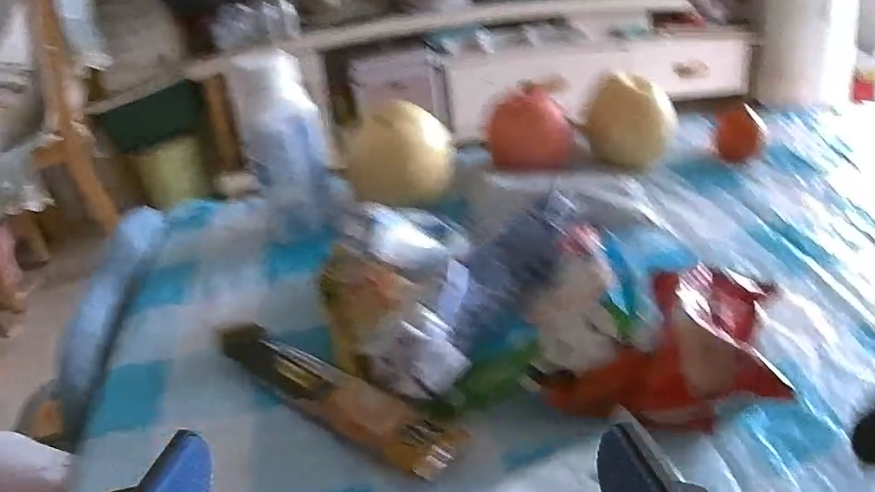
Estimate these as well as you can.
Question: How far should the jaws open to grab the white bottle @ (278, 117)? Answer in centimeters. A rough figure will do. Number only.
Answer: 6

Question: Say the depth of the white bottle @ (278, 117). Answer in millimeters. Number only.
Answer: 327

